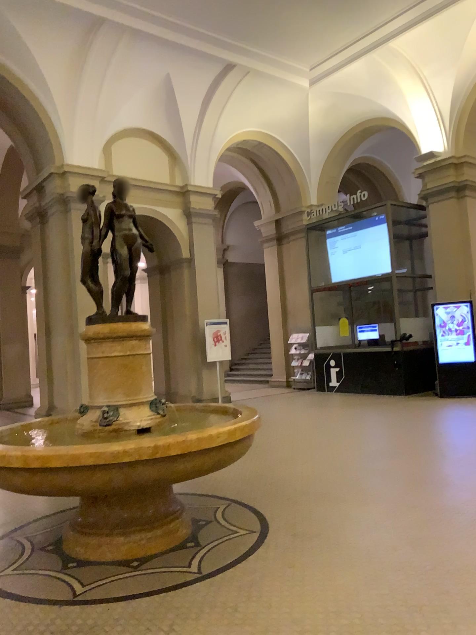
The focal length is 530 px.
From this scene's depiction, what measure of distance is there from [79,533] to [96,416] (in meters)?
0.75

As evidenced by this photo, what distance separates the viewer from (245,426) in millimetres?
3414

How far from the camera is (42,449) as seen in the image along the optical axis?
289 centimetres

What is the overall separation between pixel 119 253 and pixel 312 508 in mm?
2359

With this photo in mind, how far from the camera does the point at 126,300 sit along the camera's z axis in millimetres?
3756

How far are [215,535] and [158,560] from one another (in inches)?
18.4

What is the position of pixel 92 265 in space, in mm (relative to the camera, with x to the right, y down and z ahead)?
(-1036, -322, 3754)

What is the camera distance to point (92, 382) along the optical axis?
3.59 m

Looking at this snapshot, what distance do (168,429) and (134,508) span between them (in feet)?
2.12

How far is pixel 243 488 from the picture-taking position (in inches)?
177

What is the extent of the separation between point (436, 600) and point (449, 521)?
1.10 m

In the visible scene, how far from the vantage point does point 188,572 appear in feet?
9.83

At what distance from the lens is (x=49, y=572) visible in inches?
123

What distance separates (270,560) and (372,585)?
63 cm

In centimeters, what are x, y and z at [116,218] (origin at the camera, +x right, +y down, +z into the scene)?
(-86, -66, 374)

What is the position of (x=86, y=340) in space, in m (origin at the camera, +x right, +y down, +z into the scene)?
(-1.03, 0.20, 3.61)

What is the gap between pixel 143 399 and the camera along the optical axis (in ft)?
12.2

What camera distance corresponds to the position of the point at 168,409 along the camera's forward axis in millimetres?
4055
